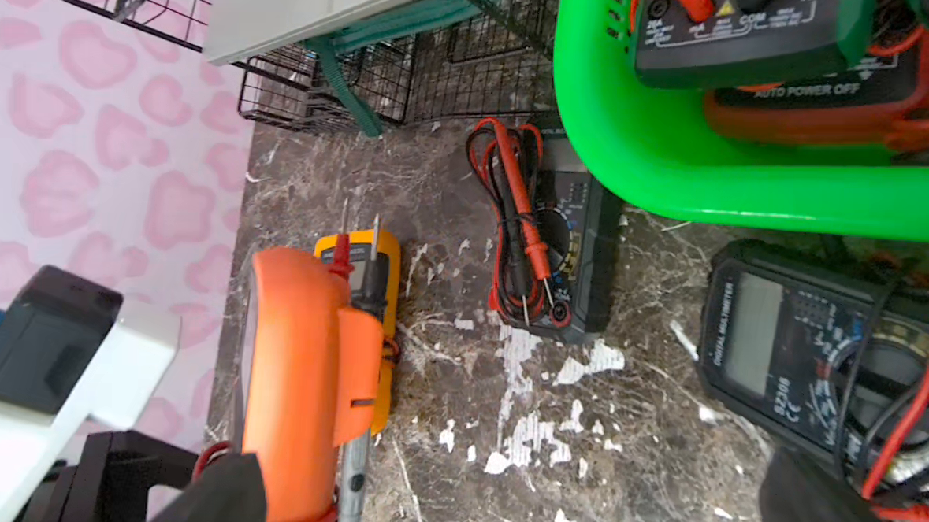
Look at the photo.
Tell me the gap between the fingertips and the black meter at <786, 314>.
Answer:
14.8cm
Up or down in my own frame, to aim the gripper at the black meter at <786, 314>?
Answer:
down
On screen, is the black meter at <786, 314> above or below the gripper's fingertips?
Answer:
above
